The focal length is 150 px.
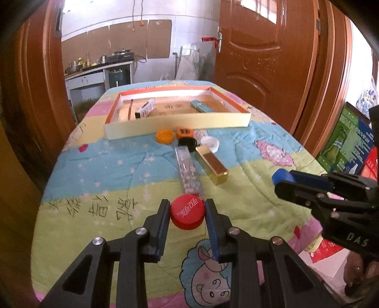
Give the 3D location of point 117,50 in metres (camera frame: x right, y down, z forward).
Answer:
(-0.988, -1.611, 1.363)

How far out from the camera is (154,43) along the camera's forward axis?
4.839 feet

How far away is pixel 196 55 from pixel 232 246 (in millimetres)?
1679

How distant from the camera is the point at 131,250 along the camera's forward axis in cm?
6.1

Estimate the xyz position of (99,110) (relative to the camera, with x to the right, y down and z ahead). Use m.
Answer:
(-0.253, -0.157, 0.339)

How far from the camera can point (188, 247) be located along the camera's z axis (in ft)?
0.399

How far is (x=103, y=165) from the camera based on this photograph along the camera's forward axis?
0.616 ft

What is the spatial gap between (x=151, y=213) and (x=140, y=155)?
0.098 meters

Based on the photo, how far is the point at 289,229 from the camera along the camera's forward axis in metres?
0.131

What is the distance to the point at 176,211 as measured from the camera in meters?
0.112

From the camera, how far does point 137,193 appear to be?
0.162 metres

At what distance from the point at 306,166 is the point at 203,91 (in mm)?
379

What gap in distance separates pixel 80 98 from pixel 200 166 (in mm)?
2115

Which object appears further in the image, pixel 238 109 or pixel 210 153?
pixel 238 109

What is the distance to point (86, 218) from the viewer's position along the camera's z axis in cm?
12.6

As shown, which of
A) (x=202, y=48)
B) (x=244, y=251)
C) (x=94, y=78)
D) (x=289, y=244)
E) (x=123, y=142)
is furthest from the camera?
(x=202, y=48)

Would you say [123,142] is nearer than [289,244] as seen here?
No
